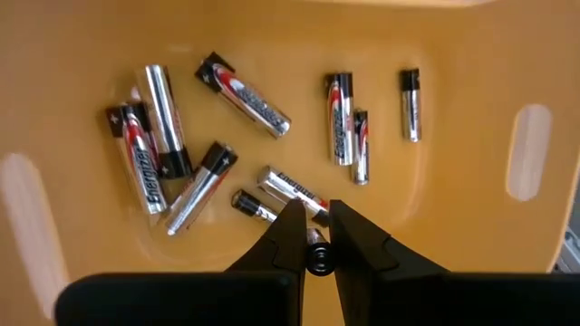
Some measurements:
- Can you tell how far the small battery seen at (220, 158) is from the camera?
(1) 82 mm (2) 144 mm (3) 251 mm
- (2) 144 mm
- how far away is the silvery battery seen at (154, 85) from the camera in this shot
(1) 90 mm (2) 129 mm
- (2) 129 mm
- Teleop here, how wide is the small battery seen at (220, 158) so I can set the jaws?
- 12 mm
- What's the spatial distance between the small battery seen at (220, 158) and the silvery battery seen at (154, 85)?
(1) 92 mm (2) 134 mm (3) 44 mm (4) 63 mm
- (3) 44 mm
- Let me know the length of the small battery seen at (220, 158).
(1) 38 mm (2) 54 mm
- (2) 54 mm
